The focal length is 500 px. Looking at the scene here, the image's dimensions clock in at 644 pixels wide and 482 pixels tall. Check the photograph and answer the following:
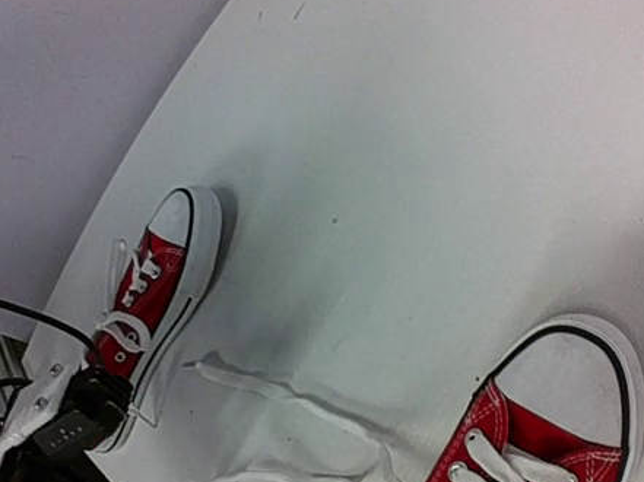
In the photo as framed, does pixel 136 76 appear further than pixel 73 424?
Yes

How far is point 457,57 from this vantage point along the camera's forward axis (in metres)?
0.35

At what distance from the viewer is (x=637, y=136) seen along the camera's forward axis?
9.87 inches

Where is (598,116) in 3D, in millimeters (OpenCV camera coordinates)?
(167, -78, 270)

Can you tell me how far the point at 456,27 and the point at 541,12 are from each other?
68 millimetres

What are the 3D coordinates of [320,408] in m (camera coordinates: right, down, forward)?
(-0.001, 0.103, 0.300)

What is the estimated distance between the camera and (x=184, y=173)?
48.0cm

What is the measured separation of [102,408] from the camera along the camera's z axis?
0.661 ft

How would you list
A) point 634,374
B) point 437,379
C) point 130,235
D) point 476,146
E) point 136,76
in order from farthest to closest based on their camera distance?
1. point 136,76
2. point 130,235
3. point 476,146
4. point 437,379
5. point 634,374

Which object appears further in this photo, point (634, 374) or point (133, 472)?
point (133, 472)

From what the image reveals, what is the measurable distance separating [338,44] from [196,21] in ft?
0.85

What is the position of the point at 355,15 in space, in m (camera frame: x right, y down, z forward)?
(0.030, -0.208, 0.432)

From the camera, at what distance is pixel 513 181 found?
287 millimetres

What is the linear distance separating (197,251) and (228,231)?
0.136ft

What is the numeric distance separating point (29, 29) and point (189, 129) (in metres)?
0.22

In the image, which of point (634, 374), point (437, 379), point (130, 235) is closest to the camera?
point (634, 374)

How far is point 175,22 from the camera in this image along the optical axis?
1.870 feet

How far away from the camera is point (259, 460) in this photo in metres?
0.31

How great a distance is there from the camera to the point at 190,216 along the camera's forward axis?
0.38 m

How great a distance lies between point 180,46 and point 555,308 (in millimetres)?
534

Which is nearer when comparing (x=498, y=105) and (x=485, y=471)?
(x=485, y=471)

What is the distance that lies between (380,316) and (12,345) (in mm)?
508

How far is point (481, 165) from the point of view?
30.3cm
